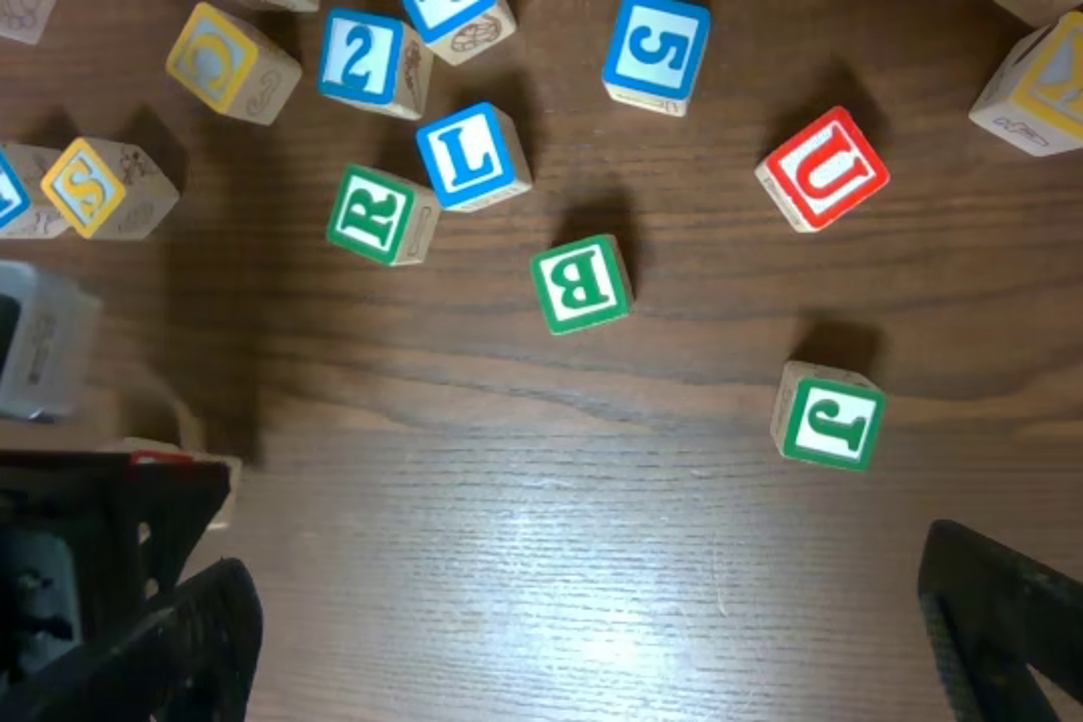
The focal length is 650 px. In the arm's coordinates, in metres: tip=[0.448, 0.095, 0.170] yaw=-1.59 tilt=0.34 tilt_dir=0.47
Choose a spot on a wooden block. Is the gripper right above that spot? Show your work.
Wooden block: pixel (227, 63)
Going straight down, the gripper lands at: (639, 387)
Error right in the image ≈ -0.152 m
Error up in the image ≈ 0.123 m
Image right, in the arm's axes = (cos(yaw), sin(yaw)) = (cos(-1.59), sin(-1.59)) = (-0.019, -1.000)
Image up, in the arm's axes = (-sin(yaw), cos(yaw)) = (1.000, -0.019)
Move = error right * image right + error up * image up = -0.152 * (-0.019, -1.000) + 0.123 * (1.000, -0.019) = (0.126, 0.150) m
Target = tip + move = (0.448, 0.095) + (0.126, 0.150) = (0.574, 0.245) m
Length of the move = sqrt(0.126^2 + 0.150^2) = 0.196 m
Lined up (within 0.02 m)? 0.196 >= 0.02, so no
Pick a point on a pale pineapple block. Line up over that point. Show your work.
Pale pineapple block: pixel (107, 187)
Going straight down, the gripper lands at: (639, 387)
Error right in the image ≈ -0.211 m
Error up in the image ≈ 0.080 m
Image right, in the arm's axes = (cos(yaw), sin(yaw)) = (cos(-1.59), sin(-1.59)) = (-0.019, -1.000)
Image up, in the arm's axes = (-sin(yaw), cos(yaw)) = (1.000, -0.019)
Move = error right * image right + error up * image up = -0.211 * (-0.019, -1.000) + 0.080 * (1.000, -0.019) = (0.084, 0.209) m
Target = tip + move = (0.448, 0.095) + (0.084, 0.209) = (0.532, 0.304) m
Length of the move = sqrt(0.084^2 + 0.209^2) = 0.225 m
Lined up before the move (within 0.02 m)? 0.225 >= 0.02, so no
